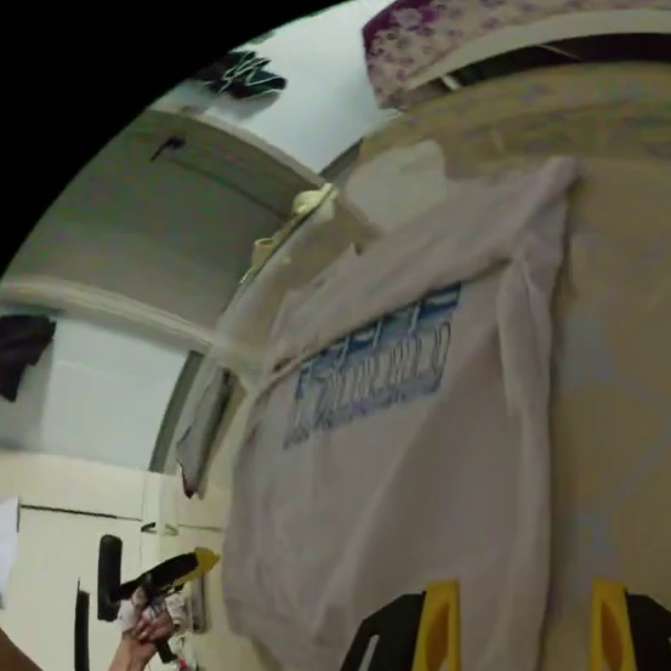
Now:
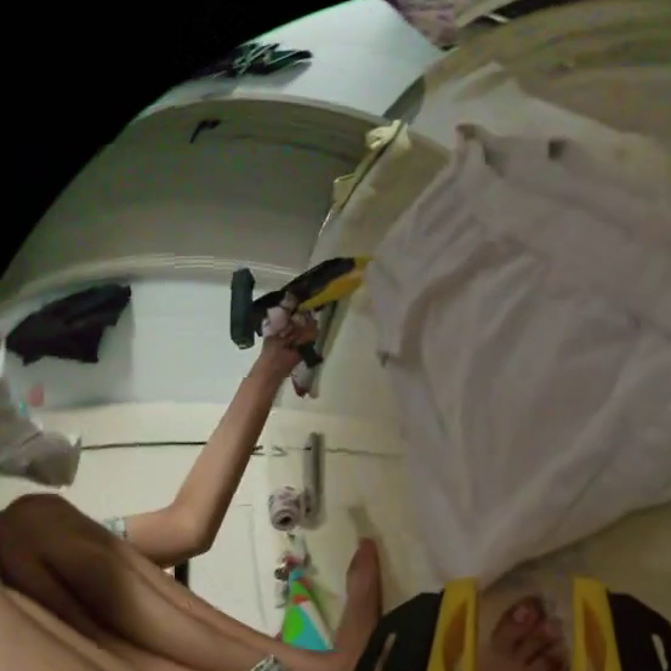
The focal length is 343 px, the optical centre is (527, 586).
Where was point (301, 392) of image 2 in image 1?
[188, 495]
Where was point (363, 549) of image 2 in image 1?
out of view
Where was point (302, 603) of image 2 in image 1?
out of view
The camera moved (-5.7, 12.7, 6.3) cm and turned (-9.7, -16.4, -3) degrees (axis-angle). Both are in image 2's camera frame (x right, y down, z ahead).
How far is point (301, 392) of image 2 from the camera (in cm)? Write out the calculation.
In image 1: (188, 495)
Lens distortion: too large to triangulate
Depth by eye ≈ 73.6 cm
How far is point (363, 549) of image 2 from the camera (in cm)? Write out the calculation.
In image 1: out of view, so can't triangulate
Depth by eye ≈ 52.1 cm
